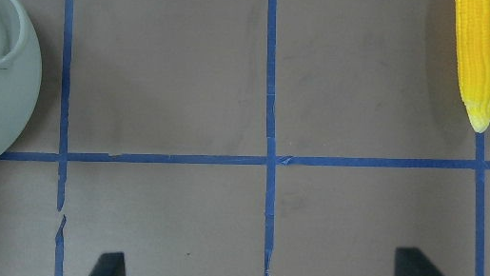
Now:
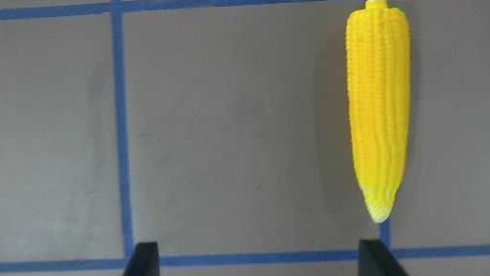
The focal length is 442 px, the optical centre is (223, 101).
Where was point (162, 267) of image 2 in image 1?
[296, 165]
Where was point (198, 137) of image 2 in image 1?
[332, 62]
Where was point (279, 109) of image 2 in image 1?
[397, 43]
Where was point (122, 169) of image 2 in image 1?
[269, 84]
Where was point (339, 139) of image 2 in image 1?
[444, 69]
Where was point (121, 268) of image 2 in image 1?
[262, 164]
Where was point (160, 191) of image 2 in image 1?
[299, 103]
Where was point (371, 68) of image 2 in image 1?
[480, 6]
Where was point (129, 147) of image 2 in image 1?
[277, 67]
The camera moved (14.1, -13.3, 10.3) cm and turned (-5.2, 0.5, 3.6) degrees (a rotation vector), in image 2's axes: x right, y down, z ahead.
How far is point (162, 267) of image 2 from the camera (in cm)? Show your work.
Match in image 1: (296, 165)
Lens distortion: small
Without the rotation = (296, 165) rotated by (5.2, -0.5, -3.6) degrees = (294, 120)
Disparity in y = 120 - 267 = -147 px
Pixels from centre = 120 - 101 = 19 px
Depth = (focal length × move down - pixels from centre × move ahead) / disparity = (442 × (-13.3) - 19 × 10.3) / (-147) = (-5878.6 - 195.7) / (-147) = -6074.3 / (-147) = 41.3 cm
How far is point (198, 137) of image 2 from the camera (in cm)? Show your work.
Match in image 1: (332, 62)
Lens distortion: small
Without the rotation = (332, 62) rotated by (5.2, -0.5, -3.6) degrees = (325, 15)
Disparity in x = 325 - 198 = 127 px
Pixels from centre = 325 - 223 = 102 px
Depth = (focal length × move right - pixels from centre × move ahead) / disparity = (442 × 14.1 - 102 × 10.3) / 127 = (6232.2 - 1050.6) / 127 = 5181.6 / 127 = 40.8 cm
